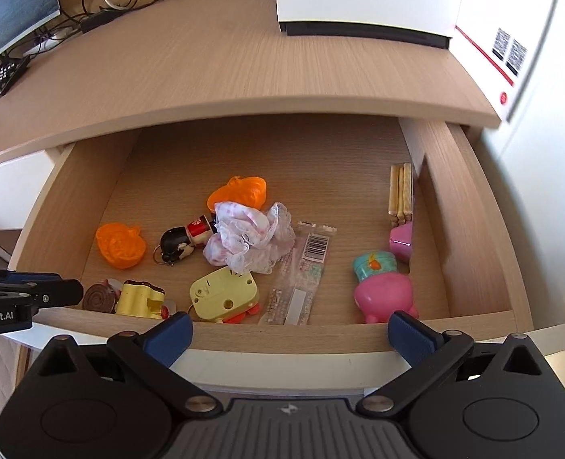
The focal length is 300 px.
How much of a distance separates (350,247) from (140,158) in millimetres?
283

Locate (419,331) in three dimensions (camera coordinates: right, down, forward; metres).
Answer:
(0.048, 0.035, 0.093)

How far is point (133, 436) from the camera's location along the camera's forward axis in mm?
41

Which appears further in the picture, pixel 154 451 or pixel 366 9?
pixel 366 9

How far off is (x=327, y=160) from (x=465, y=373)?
27.6 cm

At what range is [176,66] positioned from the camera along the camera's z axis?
0.253 m

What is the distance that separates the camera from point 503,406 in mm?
43

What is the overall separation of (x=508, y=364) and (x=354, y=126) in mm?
336

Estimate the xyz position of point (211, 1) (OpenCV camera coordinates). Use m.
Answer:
(-0.134, -0.423, 0.421)

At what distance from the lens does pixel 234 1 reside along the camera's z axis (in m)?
0.395

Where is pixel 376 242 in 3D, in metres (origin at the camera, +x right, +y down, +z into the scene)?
(0.085, 0.012, 0.261)

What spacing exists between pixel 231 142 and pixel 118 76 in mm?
162

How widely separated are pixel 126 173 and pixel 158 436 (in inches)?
14.13

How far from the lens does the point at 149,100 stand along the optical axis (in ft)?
0.723

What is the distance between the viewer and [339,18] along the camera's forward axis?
240mm

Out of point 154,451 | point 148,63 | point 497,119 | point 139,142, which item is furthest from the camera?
point 139,142

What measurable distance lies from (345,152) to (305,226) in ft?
0.361

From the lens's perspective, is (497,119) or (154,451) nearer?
(154,451)

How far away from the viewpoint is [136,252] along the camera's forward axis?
257 millimetres

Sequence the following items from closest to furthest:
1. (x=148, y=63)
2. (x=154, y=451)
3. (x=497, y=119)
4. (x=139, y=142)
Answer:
(x=154, y=451) → (x=497, y=119) → (x=148, y=63) → (x=139, y=142)

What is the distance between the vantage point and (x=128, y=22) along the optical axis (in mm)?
435

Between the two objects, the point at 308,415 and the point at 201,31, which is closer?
the point at 308,415

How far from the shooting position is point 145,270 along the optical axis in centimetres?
26.0
